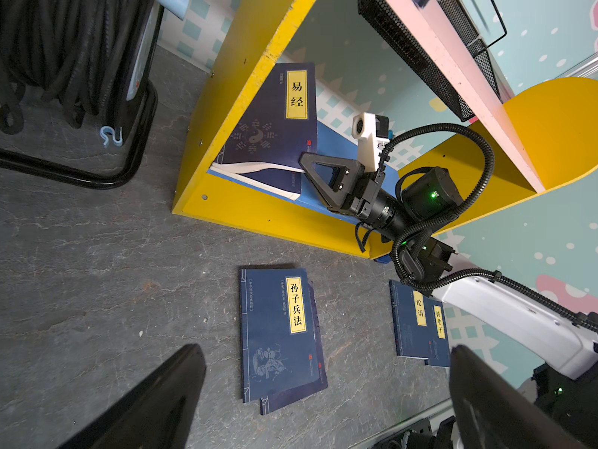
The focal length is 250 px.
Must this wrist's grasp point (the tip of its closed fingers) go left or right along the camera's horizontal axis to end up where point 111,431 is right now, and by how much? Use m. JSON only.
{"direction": "left", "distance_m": 0.053}

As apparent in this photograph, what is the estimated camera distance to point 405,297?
2.291 ft

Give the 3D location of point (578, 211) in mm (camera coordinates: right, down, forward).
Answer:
(712, -30, 567)

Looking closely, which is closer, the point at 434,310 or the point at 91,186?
the point at 91,186

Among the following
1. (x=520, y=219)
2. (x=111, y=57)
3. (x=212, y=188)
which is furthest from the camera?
(x=520, y=219)

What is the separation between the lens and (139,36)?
0.24m

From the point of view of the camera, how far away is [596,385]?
9.62 inches

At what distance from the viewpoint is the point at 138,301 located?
14.31 inches

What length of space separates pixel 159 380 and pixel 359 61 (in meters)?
0.71

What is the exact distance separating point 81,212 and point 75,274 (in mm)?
78

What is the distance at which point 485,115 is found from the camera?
25.6 centimetres

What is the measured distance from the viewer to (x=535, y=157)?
41.4 cm

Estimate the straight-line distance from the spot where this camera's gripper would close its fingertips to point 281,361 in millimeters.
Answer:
364

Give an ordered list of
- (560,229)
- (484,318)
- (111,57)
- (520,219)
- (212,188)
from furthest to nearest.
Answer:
(520,219), (560,229), (212,188), (484,318), (111,57)

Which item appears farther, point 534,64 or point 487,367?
point 534,64

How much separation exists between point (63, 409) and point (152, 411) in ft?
1.07

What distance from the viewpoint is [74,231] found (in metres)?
0.35

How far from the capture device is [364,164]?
0.36 m

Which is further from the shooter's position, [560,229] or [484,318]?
[560,229]

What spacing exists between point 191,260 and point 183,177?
124 millimetres

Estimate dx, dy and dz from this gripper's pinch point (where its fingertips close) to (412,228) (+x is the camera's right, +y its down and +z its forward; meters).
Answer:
(0.145, -0.043, 0.232)

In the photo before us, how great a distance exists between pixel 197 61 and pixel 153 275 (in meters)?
0.47

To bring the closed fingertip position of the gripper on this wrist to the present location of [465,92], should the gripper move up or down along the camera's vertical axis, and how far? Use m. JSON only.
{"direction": "up", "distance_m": 0.172}

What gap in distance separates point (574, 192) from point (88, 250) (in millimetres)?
1017

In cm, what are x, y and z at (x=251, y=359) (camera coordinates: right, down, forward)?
(-7.1, 19.4, 40.0)

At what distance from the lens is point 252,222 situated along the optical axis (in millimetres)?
501

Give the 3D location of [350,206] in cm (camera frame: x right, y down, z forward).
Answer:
(6.8, -2.2, 31.9)
